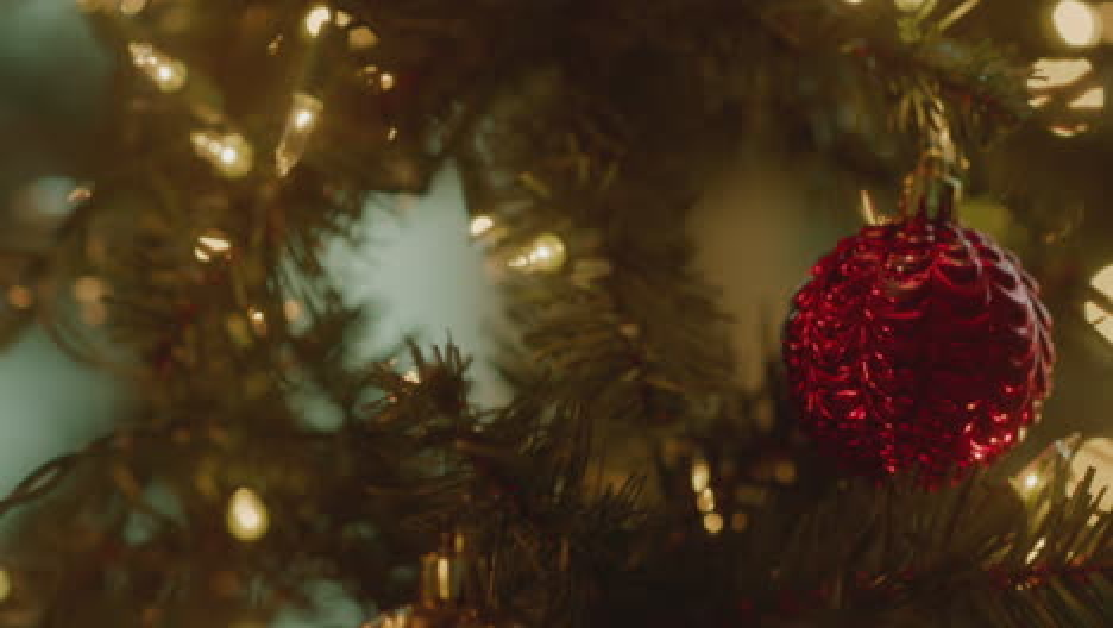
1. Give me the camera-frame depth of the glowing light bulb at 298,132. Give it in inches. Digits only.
11.2
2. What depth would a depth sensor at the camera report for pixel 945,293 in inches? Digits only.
10.5
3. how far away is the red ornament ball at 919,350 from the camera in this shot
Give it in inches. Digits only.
10.5
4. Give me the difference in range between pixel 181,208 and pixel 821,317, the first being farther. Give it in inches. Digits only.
1.7
